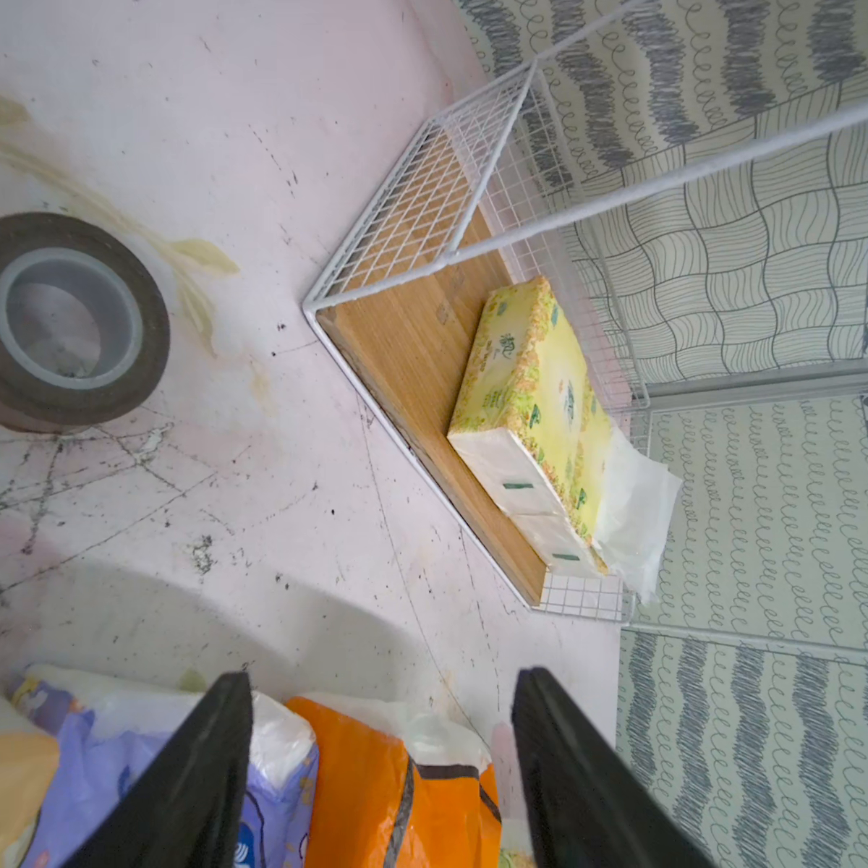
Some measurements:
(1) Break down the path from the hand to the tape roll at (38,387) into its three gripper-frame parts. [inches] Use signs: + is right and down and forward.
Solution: -3.7, -1.5, 2.3
